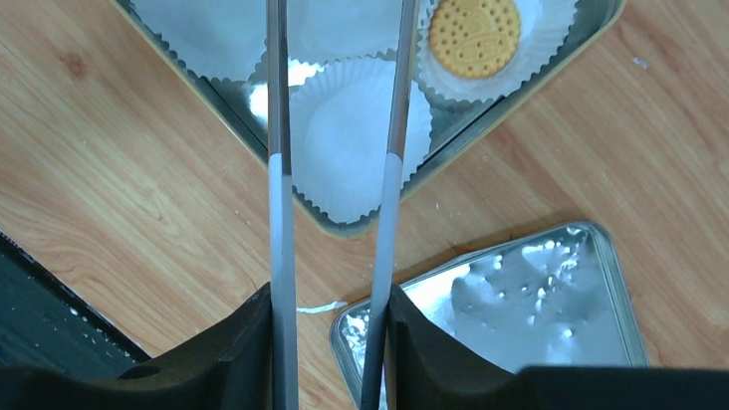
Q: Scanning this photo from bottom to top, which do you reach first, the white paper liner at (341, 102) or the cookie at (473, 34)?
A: The white paper liner
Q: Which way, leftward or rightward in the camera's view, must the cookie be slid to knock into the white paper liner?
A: Leftward
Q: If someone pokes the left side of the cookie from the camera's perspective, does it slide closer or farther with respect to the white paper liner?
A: Farther
